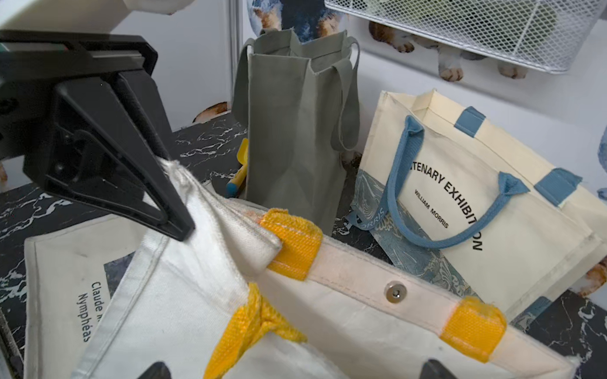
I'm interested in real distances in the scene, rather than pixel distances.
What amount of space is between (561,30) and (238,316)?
0.51 meters

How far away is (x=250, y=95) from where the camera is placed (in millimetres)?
444

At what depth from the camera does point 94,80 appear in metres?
0.13

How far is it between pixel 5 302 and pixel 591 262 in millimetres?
736

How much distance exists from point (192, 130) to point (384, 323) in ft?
2.37

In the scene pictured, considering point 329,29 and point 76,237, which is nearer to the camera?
point 76,237

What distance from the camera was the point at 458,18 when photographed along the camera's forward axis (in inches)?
17.77

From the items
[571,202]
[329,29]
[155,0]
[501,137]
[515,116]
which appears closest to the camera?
[155,0]

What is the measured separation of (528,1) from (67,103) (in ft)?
1.70

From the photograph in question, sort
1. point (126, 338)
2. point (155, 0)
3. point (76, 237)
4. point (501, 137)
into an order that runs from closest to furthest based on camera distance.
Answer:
point (155, 0), point (126, 338), point (501, 137), point (76, 237)

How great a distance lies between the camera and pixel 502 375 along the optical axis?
0.22m

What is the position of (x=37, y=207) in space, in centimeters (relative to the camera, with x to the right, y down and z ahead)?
(-50.2, 3.2, 53.8)

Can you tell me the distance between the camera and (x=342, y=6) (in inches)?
21.26

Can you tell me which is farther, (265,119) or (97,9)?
(265,119)

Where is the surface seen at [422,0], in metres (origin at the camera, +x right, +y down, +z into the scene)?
(0.181, -0.268, 0.470)

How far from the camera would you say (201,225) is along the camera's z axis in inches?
5.79

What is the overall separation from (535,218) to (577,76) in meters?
0.30

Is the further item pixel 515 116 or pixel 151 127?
pixel 515 116

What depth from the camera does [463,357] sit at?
215 millimetres

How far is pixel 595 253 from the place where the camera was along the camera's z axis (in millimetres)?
298

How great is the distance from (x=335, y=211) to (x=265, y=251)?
1.499 ft

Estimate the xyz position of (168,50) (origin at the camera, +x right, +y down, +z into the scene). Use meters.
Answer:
(-0.343, -0.326, 0.754)

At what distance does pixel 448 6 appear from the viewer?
0.45 m
